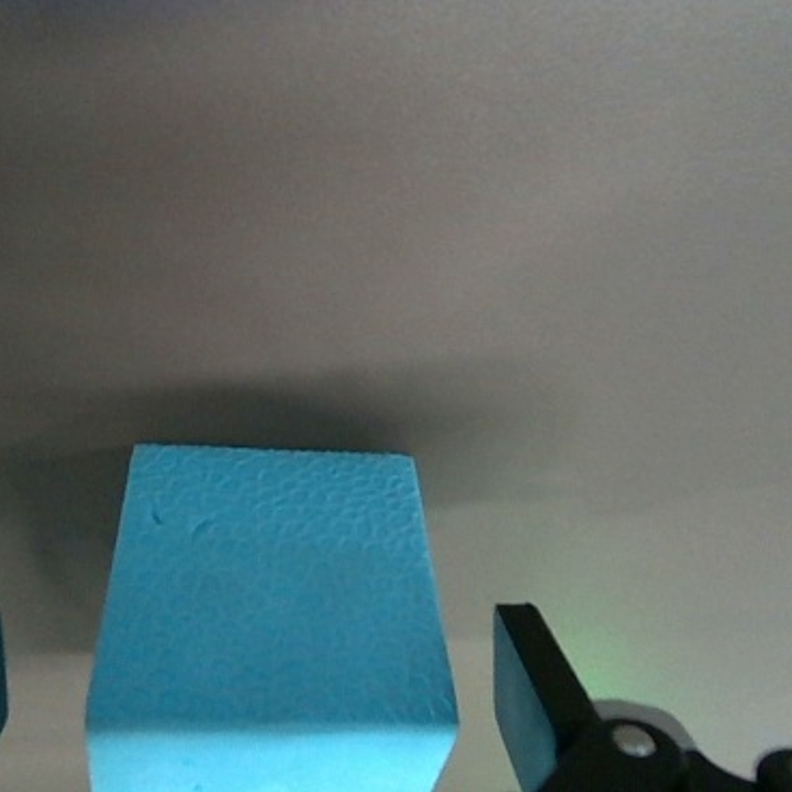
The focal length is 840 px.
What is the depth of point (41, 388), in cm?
16.0
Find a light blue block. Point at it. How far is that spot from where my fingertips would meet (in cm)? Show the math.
Where the fingertips would meet: at (251, 616), depth ≈ 16.4 cm
Light blue block: at (274, 687), depth ≈ 12.7 cm
Forward = object depth − fingertip depth = 12.7 − 16.4 = -3.7 cm
Right of the fingertips ≈ 0.6 cm
Down from the fingertips ≈ -0.2 cm
Straight-line distance = √(forward² + right² + down²) = √((-3.7)² + 0.6² + (-0.2)²) = 3.8 cm
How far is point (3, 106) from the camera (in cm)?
12.5
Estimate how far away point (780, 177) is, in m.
0.137
